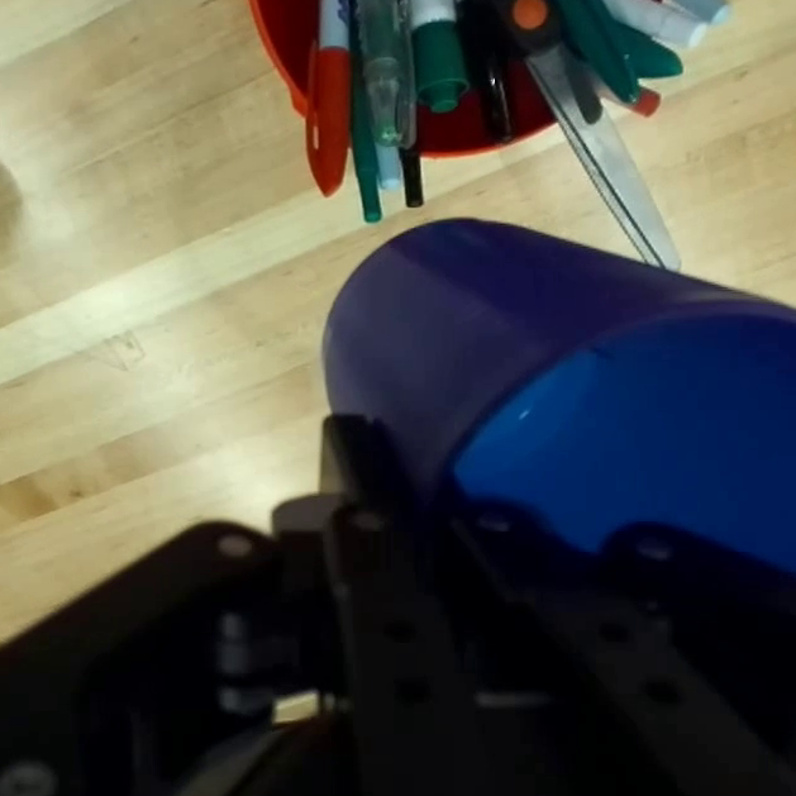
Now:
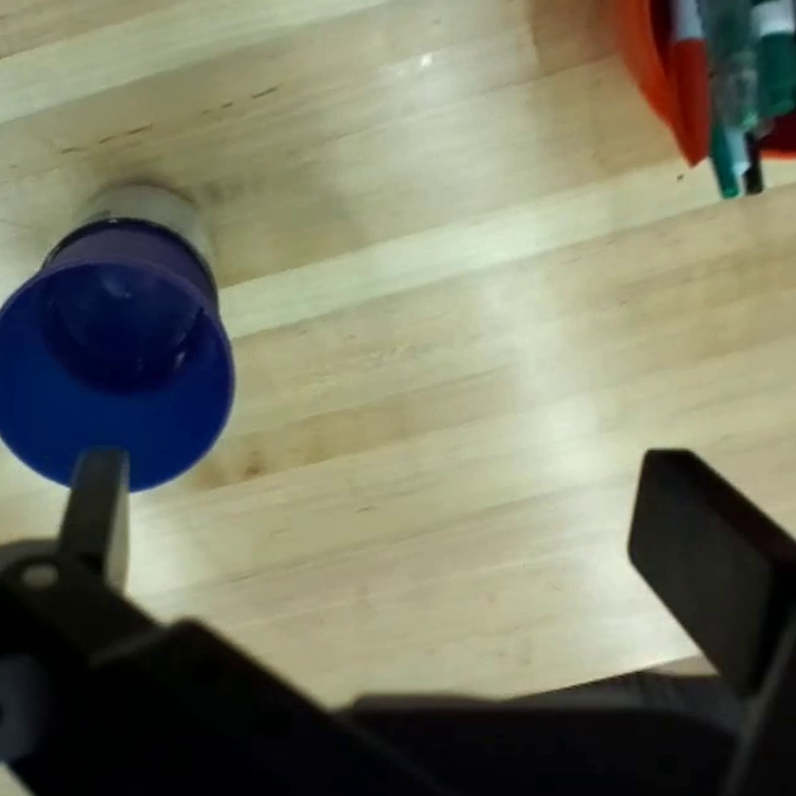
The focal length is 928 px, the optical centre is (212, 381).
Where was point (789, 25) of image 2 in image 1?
[445, 12]
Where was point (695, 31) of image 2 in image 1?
[335, 37]
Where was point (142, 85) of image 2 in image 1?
out of view
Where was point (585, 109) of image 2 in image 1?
hidden
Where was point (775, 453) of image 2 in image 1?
hidden
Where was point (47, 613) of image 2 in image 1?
on the gripper
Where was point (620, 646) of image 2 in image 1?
hidden
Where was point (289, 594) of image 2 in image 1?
hidden
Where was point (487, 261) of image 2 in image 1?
[251, 269]
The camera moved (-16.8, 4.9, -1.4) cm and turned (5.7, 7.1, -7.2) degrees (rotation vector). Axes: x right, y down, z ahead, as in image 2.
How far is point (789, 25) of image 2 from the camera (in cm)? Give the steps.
Same point in image 1: (445, 12)
Lens distortion: small
Corrected for the turn = (445, 12) rotated by (-5.7, -7.1, 7.2) degrees = (357, 146)
Parallax in x = 357 - 789 = -432 px
Pixels from centre = 357 - 212 = 145 px
Depth = (focal length × move right - pixels from centre × move ahead) / parallax = (928 × (-16.8) - 145 × (-1.4)) / (-432) = (-15590.4 - (-203)) / (-432) = -15387.4 / (-432) = 35.6 cm
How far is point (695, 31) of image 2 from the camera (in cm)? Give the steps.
Same point in image 1: (335, 37)
Lens distortion: small
Corrected for the turn = (335, 37) rotated by (-5.7, -7.1, 7.2) degrees = (252, 152)
Parallax in x = 252 - 695 = -443 px
Pixels from centre = 252 - 212 = 40 px
Depth = (focal length × move right - pixels from centre × move ahead) / parallax = (928 × (-16.8) - 40 × (-1.4)) / (-443) = (-15590.4 - (-56)) / (-443) = -15534.4 / (-443) = 35.1 cm
